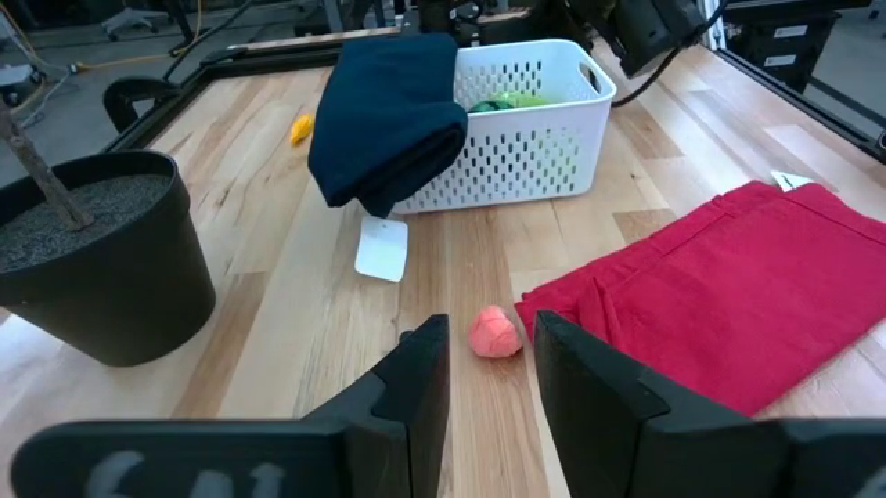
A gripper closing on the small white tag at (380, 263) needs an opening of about 1.3 in.
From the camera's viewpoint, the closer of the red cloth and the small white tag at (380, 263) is the red cloth.
